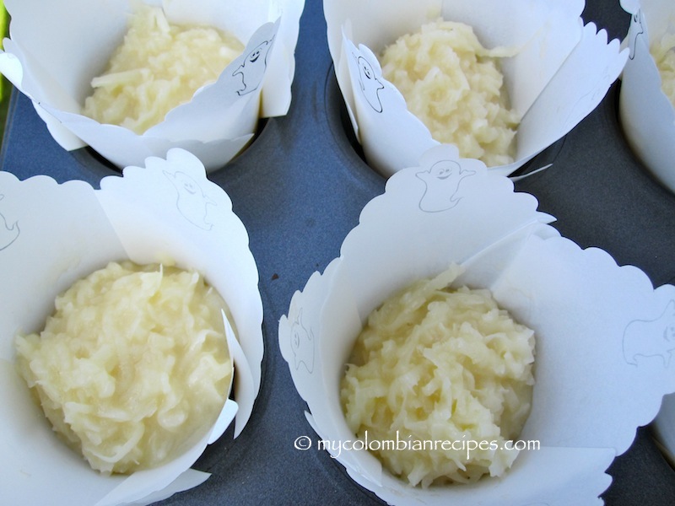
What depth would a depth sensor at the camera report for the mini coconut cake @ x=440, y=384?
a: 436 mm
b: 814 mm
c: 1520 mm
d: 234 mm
d
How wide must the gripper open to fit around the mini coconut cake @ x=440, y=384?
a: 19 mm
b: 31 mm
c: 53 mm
c
